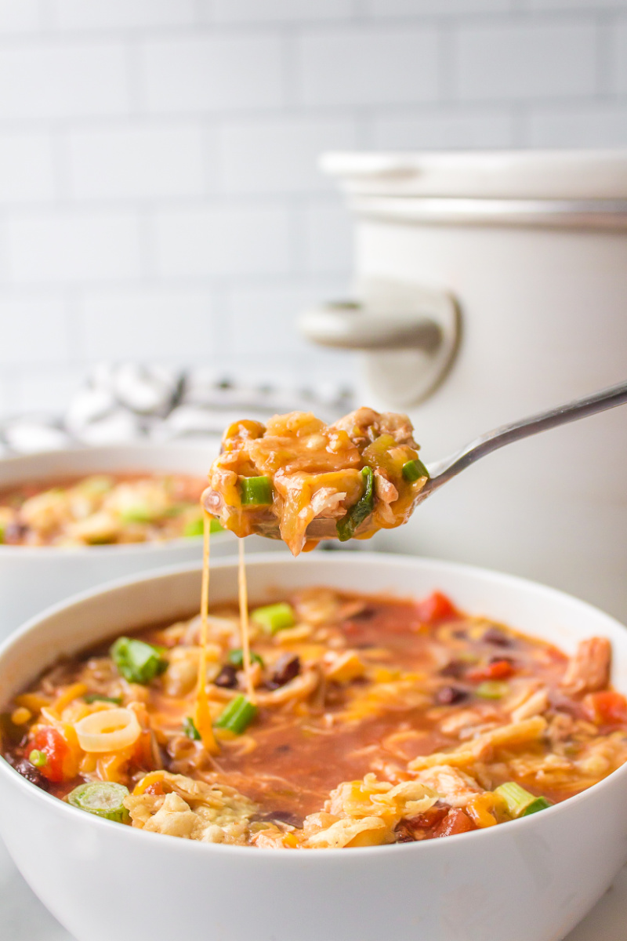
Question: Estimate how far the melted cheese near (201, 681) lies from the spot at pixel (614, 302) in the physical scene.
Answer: It comes to 15 centimeters.

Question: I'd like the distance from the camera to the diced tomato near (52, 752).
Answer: Approximately 38 centimeters.

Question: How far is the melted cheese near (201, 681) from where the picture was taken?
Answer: About 40 centimeters from the camera.

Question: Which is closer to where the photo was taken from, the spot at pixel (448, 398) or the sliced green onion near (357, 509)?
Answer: The sliced green onion near (357, 509) is closer.

